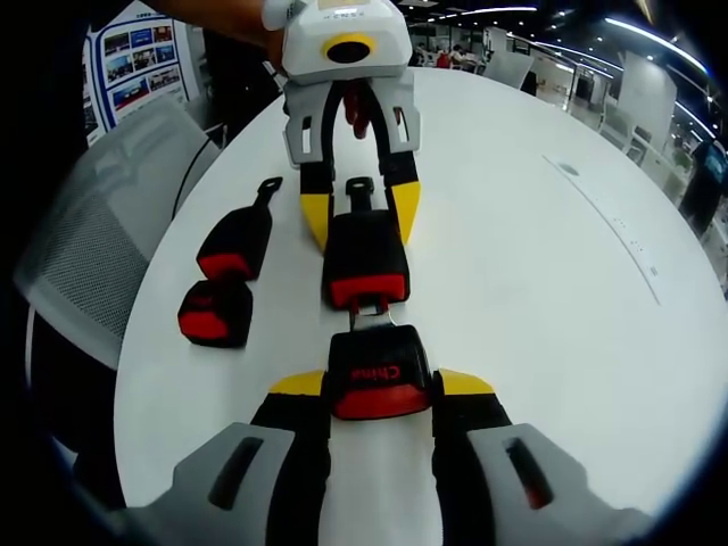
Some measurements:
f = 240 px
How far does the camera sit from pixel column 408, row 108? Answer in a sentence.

In this image, the depth of pixel column 408, row 108 is roughly 143 millimetres.

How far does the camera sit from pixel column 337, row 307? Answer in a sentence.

In this image, the depth of pixel column 337, row 307 is roughly 155 millimetres.

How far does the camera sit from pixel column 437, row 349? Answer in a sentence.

In this image, the depth of pixel column 437, row 349 is roughly 135 millimetres.

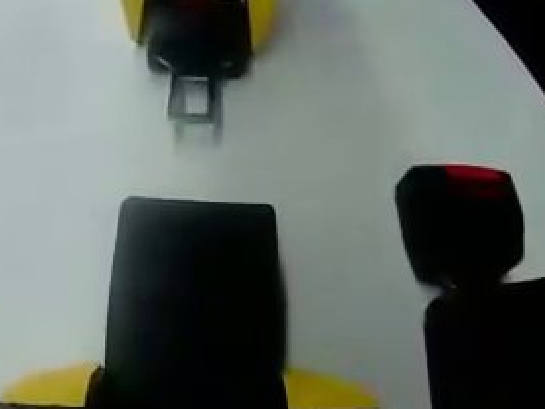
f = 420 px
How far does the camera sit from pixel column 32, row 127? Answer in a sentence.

In this image, the depth of pixel column 32, row 127 is roughly 169 millimetres.

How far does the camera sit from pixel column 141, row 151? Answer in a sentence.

In this image, the depth of pixel column 141, row 151 is roughly 172 millimetres.

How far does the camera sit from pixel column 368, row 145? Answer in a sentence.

In this image, the depth of pixel column 368, row 145 is roughly 198 millimetres.

